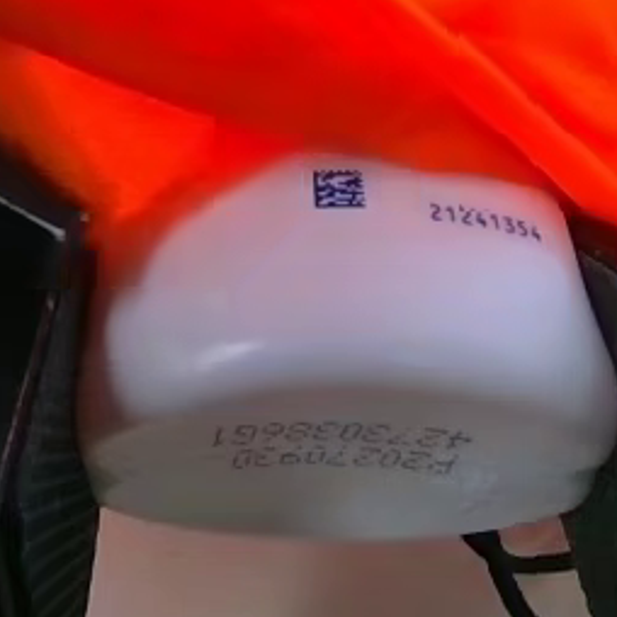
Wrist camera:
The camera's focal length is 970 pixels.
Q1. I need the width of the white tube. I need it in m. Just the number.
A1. 0.040

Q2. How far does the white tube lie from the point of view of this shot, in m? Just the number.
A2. 0.067

